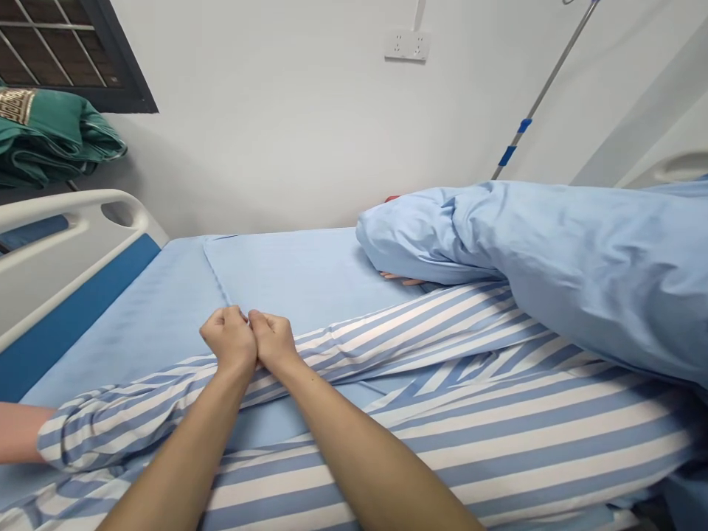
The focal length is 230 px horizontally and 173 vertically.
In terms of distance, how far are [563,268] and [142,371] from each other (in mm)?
657

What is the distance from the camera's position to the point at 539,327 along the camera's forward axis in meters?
0.388

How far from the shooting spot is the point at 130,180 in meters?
0.934

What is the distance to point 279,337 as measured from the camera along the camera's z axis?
291mm

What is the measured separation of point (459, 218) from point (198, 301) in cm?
60.5

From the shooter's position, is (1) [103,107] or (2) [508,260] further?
(1) [103,107]

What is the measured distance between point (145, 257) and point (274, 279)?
41.7 centimetres

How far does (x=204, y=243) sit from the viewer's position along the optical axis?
72.8 cm

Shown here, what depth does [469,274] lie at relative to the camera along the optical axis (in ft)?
1.683

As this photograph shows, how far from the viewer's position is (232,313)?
28.3 centimetres

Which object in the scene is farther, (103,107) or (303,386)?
(103,107)

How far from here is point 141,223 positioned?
0.627 meters

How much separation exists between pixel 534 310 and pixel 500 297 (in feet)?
0.242

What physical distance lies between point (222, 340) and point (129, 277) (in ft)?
1.718

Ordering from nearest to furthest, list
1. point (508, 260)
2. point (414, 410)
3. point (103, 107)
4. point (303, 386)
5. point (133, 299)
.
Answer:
point (303, 386) < point (414, 410) < point (508, 260) < point (133, 299) < point (103, 107)

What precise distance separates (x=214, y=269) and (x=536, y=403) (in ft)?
2.348

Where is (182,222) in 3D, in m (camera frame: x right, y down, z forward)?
(-0.933, -0.310, 1.151)

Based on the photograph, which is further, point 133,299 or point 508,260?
point 133,299

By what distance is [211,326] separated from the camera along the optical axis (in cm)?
27.4

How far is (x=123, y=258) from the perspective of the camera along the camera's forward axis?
1.725 ft

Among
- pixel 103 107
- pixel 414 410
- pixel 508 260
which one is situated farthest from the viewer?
pixel 103 107

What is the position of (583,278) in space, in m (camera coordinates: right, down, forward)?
(0.264, 0.019, 0.294)

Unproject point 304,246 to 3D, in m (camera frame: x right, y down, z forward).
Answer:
(-0.173, -0.083, 0.757)
